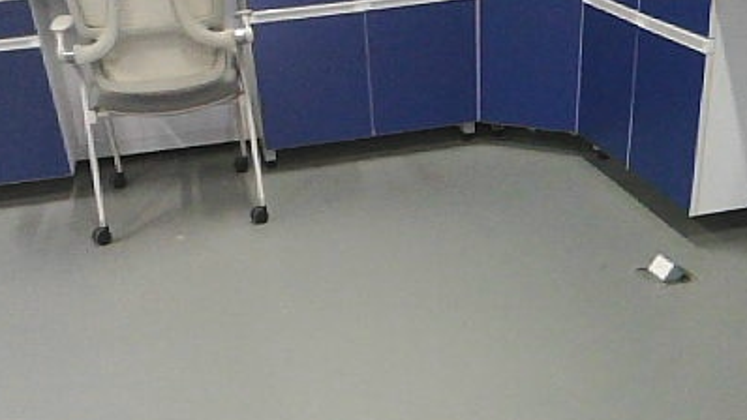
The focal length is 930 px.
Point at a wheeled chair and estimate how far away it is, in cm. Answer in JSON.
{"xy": [158, 34], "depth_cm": 251.2}
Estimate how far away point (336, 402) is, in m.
1.900
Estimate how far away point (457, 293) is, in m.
2.270
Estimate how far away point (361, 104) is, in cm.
313.6
